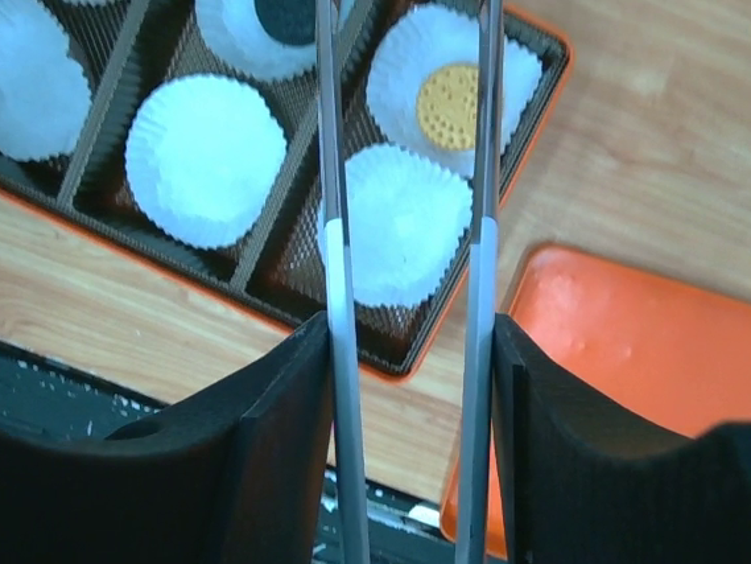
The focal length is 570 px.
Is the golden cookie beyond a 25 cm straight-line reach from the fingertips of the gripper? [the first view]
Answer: No.
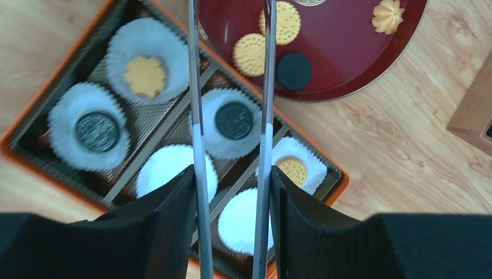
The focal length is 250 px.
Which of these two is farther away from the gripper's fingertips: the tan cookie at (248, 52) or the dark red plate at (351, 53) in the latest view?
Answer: dark red plate
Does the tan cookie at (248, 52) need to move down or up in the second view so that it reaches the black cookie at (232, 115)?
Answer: down
